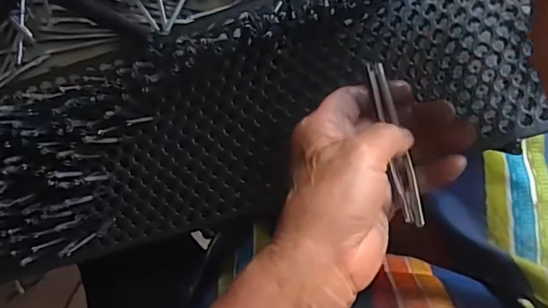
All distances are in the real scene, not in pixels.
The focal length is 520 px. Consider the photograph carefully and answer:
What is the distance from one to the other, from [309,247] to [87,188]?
0.661ft

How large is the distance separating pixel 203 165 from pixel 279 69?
3.51 inches

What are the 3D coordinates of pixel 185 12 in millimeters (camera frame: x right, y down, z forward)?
(-79, -125, 453)

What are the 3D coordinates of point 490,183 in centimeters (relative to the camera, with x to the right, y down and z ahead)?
(18.1, 2.4, 44.6)

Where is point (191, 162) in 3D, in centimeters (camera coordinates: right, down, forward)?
(-6.1, 0.6, 37.7)

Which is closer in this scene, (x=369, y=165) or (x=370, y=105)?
(x=369, y=165)

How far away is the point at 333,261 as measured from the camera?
26.2cm

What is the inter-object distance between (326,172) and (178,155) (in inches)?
5.74

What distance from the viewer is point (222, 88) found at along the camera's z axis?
0.370m

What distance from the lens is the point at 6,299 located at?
102.8 cm

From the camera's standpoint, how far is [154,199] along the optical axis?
0.380 meters

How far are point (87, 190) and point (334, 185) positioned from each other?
20.8 cm

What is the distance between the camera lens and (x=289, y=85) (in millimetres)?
367

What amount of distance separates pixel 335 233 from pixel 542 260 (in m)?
0.249

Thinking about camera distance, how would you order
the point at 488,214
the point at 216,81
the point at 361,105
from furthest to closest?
the point at 488,214 → the point at 216,81 → the point at 361,105

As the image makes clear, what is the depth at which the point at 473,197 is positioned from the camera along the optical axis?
17.55 inches

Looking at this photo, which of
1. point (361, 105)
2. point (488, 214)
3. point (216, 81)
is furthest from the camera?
point (488, 214)

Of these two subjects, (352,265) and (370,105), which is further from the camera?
(370,105)

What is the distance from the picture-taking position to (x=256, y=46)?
1.194 feet

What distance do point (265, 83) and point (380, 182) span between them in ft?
0.422

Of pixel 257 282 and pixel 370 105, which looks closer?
pixel 257 282

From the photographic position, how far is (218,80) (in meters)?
0.368

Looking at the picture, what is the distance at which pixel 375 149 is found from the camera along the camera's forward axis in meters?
0.278
